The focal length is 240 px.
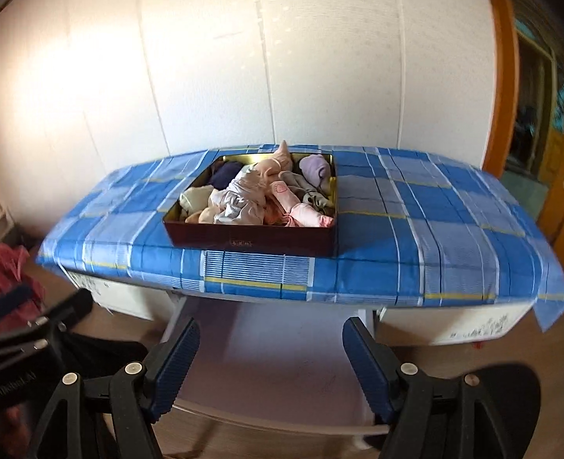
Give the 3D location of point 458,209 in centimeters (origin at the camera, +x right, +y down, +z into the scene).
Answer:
(36.9, -5.1, 40.4)

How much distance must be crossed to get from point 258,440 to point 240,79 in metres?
0.972

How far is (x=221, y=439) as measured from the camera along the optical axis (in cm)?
40.9

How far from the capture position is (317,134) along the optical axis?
694 millimetres

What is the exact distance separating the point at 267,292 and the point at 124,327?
0.710 meters

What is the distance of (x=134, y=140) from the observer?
75.6 cm

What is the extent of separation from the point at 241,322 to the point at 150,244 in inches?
11.60

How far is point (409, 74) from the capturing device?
516mm

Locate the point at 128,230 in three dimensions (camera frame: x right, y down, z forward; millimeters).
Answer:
(-326, -4, 436)

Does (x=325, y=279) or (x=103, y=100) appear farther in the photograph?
(x=103, y=100)

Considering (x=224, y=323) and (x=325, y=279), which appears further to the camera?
(x=224, y=323)

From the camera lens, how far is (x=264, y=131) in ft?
2.335

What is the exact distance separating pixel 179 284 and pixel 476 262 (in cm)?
50.5

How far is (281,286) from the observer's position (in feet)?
1.102

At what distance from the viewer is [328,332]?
51.6 cm

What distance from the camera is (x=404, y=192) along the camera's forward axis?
462 millimetres

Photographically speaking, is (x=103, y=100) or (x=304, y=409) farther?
(x=103, y=100)

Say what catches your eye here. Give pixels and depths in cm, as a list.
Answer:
- open white drawer [276,353]: 48.5 cm
- dark red box [252,237]: 33.5 cm
